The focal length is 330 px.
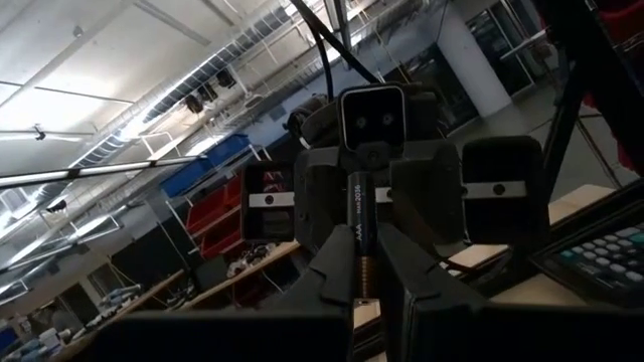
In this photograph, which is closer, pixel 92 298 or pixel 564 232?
pixel 564 232

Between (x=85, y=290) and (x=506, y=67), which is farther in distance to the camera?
(x=506, y=67)

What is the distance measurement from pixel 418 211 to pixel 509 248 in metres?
0.404

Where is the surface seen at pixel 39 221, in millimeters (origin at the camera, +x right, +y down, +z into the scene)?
(-3916, 524, 4438)

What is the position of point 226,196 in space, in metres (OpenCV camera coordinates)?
(-1.049, 0.139, 3.519)

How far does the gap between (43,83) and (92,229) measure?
2.281 metres

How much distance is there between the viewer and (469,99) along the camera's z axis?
4.788 metres

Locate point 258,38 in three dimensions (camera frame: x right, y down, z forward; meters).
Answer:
(-0.776, -1.708, 3.818)

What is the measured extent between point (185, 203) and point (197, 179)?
1.124ft

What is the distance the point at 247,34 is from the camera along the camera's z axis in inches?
144.78

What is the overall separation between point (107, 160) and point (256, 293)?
266.9 centimetres

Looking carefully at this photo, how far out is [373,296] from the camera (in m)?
0.089

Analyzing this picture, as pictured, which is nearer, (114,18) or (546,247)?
(546,247)

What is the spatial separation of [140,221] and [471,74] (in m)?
5.168

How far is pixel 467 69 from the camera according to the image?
4.734m

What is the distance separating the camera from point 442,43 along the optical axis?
4716 millimetres

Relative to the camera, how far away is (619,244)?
0.398m

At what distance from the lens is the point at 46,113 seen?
3.329m

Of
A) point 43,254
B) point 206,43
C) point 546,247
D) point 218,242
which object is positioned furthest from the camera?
point 43,254

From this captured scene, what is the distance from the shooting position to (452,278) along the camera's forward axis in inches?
2.69

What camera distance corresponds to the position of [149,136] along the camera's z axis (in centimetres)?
444.6

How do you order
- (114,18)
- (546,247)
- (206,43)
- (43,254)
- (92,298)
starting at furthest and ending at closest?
(43,254)
(92,298)
(206,43)
(114,18)
(546,247)

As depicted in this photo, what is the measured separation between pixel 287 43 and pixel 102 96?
2370 mm
